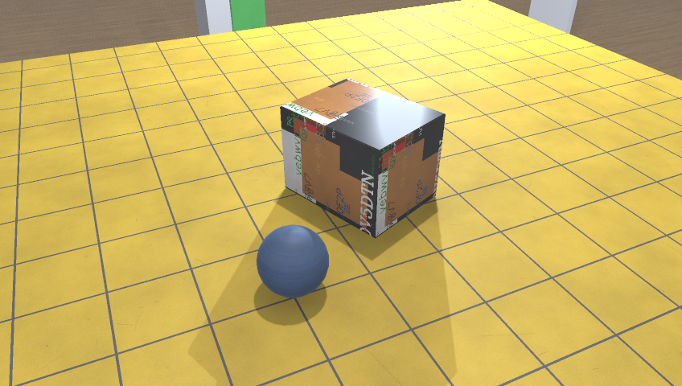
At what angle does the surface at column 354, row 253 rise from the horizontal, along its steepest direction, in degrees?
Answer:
Approximately 0°
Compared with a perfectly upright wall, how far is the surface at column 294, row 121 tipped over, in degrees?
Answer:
Approximately 0°
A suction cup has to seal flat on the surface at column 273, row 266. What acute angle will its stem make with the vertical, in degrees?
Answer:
Approximately 63°
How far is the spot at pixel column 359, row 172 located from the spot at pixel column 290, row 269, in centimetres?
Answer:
Approximately 9 centimetres
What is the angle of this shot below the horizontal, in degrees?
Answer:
Approximately 34°
